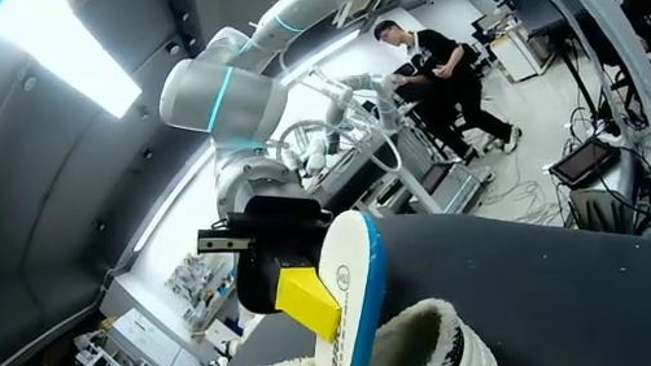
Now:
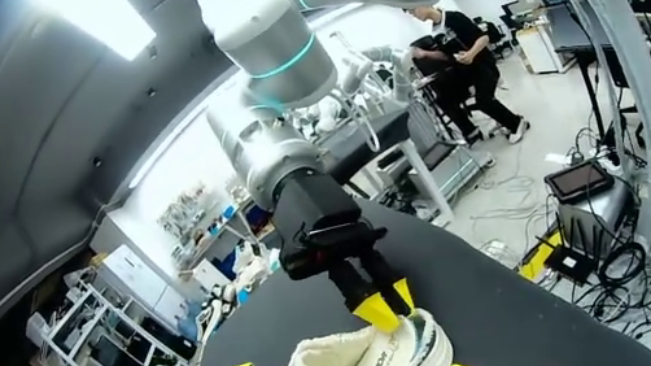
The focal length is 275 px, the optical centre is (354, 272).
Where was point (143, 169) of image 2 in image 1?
[147, 231]
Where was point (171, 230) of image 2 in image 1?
[181, 293]
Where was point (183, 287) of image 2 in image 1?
[197, 349]
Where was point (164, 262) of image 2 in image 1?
[175, 325]
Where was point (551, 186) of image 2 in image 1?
[558, 175]
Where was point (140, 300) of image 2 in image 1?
[153, 363]
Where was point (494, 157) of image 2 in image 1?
[493, 171]
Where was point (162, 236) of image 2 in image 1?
[172, 299]
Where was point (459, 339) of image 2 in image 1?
[503, 341]
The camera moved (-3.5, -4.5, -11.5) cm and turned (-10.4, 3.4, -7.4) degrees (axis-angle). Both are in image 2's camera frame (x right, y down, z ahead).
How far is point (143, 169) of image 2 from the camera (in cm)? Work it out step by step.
Same point in image 1: (147, 231)
Lens distortion: too large to triangulate
Estimated depth ≈ 331.6 cm
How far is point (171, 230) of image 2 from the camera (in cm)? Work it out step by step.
Same point in image 1: (181, 293)
Lens distortion: too large to triangulate
Estimated depth ≈ 392.3 cm
